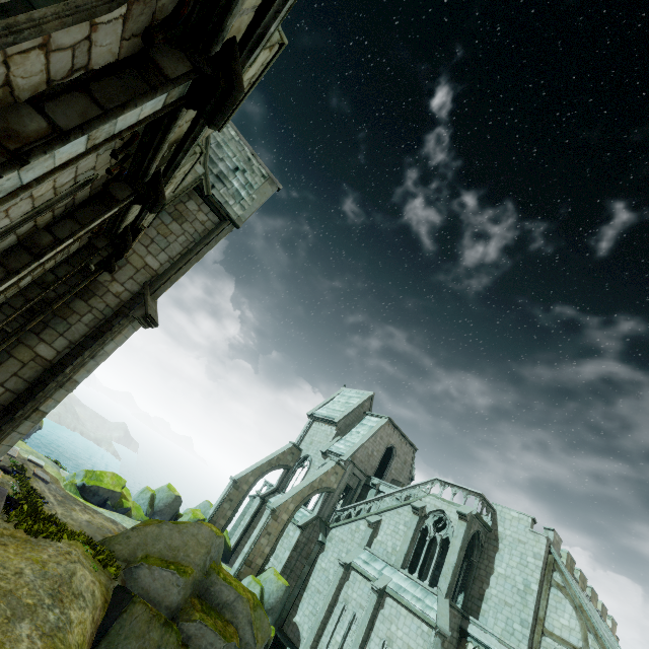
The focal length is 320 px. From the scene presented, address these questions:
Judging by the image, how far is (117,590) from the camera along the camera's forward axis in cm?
1345

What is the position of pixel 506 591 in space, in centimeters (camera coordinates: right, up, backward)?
(1115, -1637, -1988)

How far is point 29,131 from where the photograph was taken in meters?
2.33

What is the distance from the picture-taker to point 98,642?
11273 millimetres

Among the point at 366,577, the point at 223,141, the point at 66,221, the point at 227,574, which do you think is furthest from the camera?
the point at 366,577

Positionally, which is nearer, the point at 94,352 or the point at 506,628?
the point at 94,352

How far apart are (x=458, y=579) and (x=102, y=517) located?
2549 centimetres

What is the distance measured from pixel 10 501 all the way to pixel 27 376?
26.8 feet

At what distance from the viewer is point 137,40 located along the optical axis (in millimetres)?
2680

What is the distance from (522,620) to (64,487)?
95.0 feet

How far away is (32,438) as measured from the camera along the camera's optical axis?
247 ft

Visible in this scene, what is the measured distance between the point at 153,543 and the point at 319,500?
15.5 m

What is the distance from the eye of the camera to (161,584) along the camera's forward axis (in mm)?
15078

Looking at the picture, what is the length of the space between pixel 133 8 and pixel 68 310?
37.8 ft

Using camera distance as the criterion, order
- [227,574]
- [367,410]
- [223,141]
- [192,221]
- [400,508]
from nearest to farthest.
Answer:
[192,221]
[223,141]
[227,574]
[400,508]
[367,410]

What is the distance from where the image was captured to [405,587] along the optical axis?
20203mm

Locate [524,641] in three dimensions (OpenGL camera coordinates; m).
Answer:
(11.11, -17.58, -18.00)

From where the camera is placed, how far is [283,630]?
78.3 ft

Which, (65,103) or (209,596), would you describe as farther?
(209,596)

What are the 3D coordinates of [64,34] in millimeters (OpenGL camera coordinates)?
(-1689, 1880, -2107)

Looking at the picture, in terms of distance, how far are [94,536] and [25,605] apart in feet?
29.1

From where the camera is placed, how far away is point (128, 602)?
12.3 meters

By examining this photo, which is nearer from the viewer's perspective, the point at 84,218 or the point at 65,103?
the point at 65,103
